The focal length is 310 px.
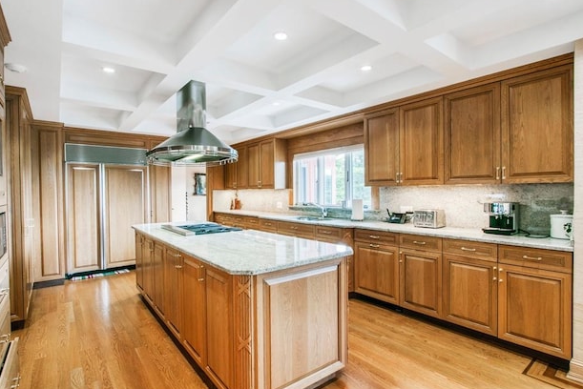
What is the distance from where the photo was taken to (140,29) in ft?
7.39

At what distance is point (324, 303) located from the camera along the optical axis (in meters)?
2.05

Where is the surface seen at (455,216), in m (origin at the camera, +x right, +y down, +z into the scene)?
(1.75, 0.24, 3.34)

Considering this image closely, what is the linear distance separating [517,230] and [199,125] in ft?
10.2

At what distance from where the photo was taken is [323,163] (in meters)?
4.99

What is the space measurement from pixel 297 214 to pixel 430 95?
113 inches

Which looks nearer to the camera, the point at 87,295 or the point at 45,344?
the point at 45,344

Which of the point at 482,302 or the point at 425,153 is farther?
the point at 425,153

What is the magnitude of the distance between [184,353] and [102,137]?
4.03m

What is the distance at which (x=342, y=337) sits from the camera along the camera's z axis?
2146 mm

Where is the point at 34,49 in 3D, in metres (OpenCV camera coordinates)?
(-1.79, -1.01, 2.12)

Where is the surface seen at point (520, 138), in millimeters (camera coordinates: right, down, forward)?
(1919, -468, 2631)

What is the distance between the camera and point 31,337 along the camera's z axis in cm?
279

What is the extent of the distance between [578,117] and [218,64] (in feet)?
9.13

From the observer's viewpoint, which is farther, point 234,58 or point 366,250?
point 366,250

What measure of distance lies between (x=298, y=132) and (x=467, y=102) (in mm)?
2473

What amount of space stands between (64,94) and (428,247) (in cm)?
409

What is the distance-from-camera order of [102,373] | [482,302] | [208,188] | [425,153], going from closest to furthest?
1. [102,373]
2. [482,302]
3. [425,153]
4. [208,188]

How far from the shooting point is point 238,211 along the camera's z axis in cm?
624

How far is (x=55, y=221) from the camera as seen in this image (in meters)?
4.39

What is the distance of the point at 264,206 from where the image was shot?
613 cm

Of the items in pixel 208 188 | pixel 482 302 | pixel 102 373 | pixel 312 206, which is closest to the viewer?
pixel 102 373

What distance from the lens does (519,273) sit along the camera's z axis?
8.00 feet
